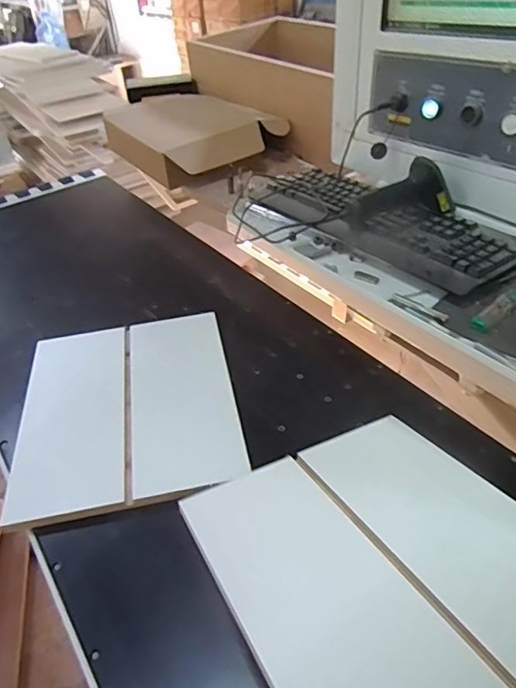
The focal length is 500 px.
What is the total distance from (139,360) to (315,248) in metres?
0.367

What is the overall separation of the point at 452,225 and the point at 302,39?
119.7 centimetres

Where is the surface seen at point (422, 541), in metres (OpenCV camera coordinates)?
(0.180, 0.216, 0.553)

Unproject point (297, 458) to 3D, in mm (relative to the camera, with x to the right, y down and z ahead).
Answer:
(54, 161, 703)

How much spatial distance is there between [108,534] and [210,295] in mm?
557

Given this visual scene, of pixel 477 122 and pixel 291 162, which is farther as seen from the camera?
pixel 291 162

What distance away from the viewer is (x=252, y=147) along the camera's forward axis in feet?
3.746

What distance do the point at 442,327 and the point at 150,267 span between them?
30.95 inches

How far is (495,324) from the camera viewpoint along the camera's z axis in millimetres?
590

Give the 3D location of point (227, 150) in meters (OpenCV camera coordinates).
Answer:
(-0.070, -0.436, 1.136)

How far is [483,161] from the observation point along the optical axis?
727mm

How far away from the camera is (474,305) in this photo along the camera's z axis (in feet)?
2.042

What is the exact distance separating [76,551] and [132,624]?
0.416 ft

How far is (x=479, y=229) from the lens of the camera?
2.355ft

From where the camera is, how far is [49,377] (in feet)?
2.836

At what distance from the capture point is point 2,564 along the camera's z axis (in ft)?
4.905

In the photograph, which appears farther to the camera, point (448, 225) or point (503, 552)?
point (448, 225)

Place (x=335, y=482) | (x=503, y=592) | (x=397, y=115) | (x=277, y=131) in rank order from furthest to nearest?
(x=277, y=131) > (x=397, y=115) > (x=335, y=482) > (x=503, y=592)

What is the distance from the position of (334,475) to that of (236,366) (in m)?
0.297

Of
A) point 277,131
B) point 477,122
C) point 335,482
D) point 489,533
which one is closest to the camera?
point 489,533

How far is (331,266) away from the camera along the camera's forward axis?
72.9 cm

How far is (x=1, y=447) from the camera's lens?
30.92 inches

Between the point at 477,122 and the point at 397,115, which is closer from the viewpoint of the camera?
the point at 477,122
